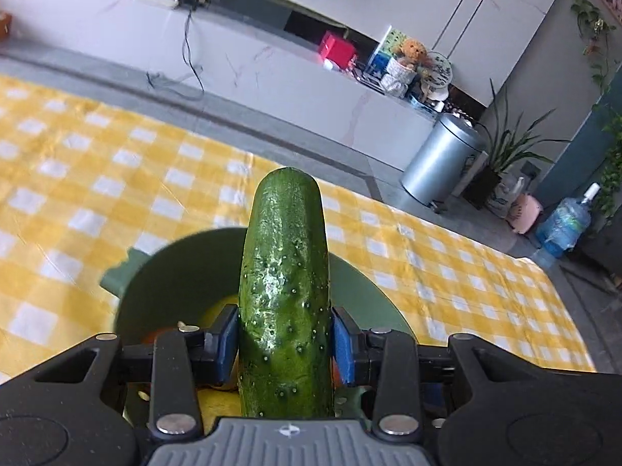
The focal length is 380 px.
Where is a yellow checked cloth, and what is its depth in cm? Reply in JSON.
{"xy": [7, 200], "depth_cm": 27.1}
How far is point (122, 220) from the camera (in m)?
0.322
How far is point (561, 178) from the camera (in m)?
2.199
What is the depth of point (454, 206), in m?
1.849
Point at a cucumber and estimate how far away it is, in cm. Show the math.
Location: (285, 291)
Edges: (239, 295), (330, 292)
Apparent span = √((330 − 239)² + (295 − 292)²) = 91 px
Real span ≈ 3.5 cm
Depth = focal length × real span / apparent span = 380 × 3.5 / 91 = 14.6 cm
